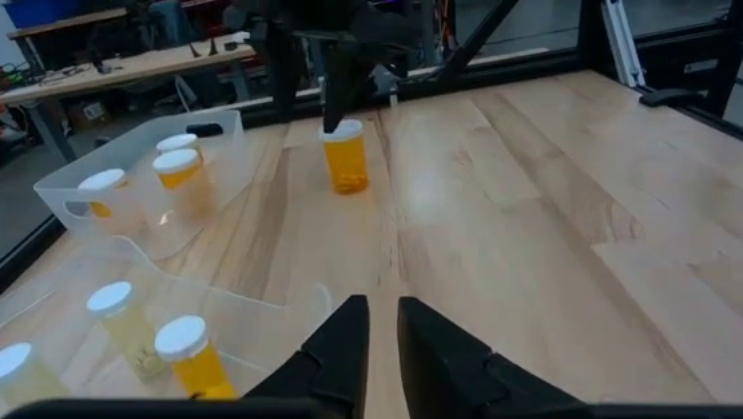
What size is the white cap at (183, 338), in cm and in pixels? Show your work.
True size ≈ 2.8 cm
Edge pixels: (155, 338), (207, 338)
Size in pixels = 207 - 155 = 52 px
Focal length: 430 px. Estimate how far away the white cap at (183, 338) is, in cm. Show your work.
Distance from the camera = focal length × true size / size in pixels = 430 × 2.8 / 52 = 23.2 cm
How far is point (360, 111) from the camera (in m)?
0.692
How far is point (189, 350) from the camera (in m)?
0.214
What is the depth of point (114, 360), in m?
0.308
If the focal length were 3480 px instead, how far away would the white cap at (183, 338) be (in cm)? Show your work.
Distance from the camera = focal length × true size / size in pixels = 3480 × 2.8 / 52 = 187.4 cm
